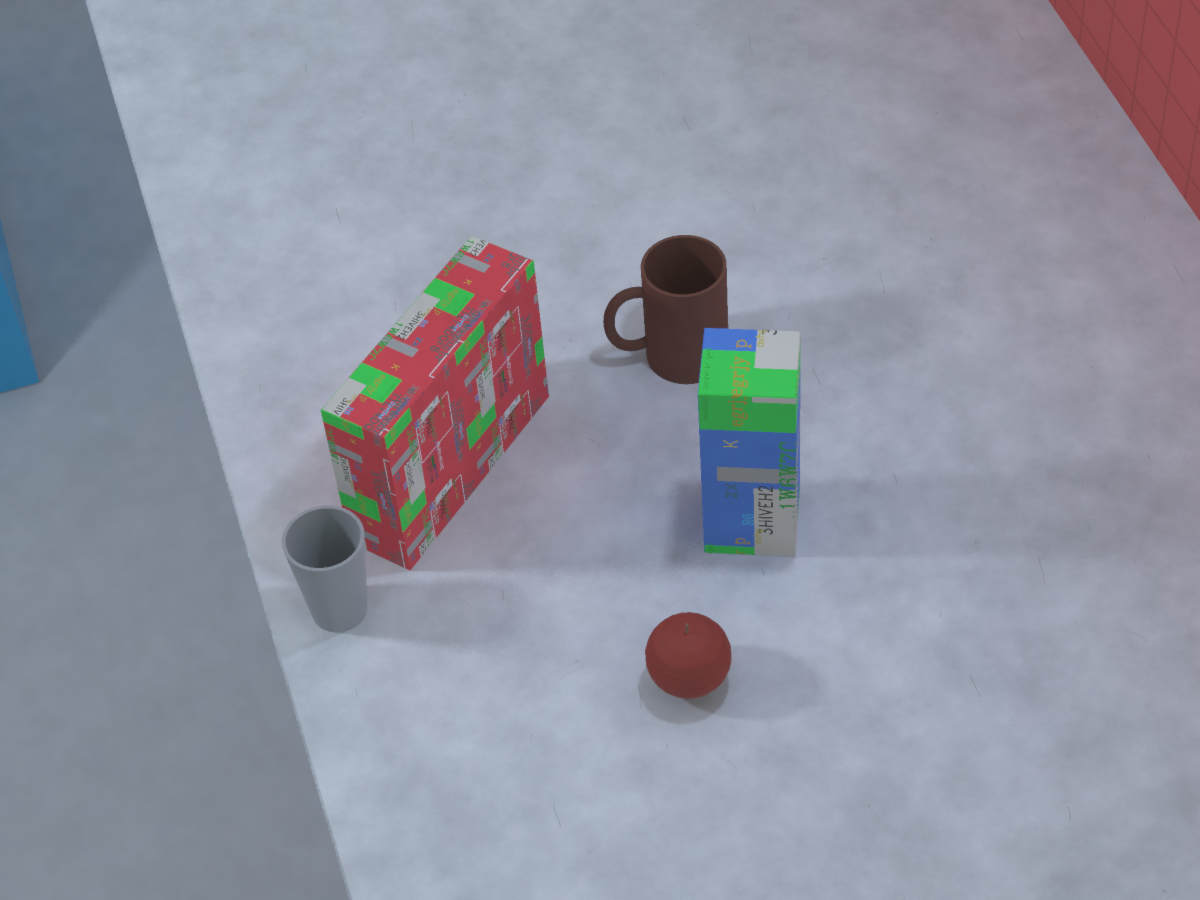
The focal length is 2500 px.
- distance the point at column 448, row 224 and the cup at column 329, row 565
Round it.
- 0.4 m
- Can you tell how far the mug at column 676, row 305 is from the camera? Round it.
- 2.1 m
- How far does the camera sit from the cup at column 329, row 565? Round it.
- 2.0 m
